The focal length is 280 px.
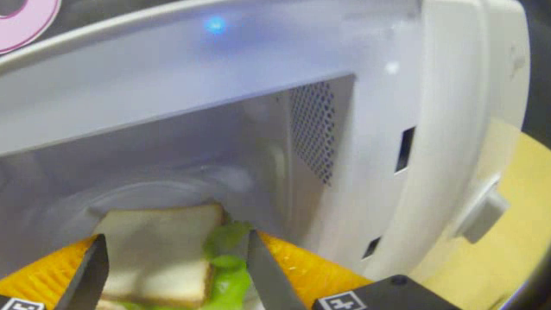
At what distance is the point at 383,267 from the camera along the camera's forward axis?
180mm

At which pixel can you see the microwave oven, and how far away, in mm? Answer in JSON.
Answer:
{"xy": [224, 91], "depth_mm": 78}

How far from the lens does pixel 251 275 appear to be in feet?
0.482

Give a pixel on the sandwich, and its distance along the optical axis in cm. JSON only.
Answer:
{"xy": [160, 255], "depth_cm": 17.3}

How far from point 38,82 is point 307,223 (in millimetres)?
168

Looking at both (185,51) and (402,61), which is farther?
(402,61)

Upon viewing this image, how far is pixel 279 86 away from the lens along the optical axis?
0.274 feet

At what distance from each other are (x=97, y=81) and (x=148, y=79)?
0.014 m

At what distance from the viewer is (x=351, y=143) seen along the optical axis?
113 mm

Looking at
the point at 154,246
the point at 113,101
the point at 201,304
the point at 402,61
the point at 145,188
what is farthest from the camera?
the point at 145,188

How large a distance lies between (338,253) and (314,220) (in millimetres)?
31

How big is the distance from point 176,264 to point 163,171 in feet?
0.544

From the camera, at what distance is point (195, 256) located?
17.3 centimetres

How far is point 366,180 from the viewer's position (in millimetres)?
128

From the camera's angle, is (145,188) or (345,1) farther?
(145,188)

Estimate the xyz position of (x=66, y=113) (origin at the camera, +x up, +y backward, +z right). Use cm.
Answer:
(1.3, -6.1, -5.8)

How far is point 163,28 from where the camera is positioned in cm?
6.0

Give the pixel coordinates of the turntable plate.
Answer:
(171, 194)

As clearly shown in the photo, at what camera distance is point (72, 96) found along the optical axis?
0.059 m

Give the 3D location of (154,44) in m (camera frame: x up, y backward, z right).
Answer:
(0.033, -0.061, -0.030)
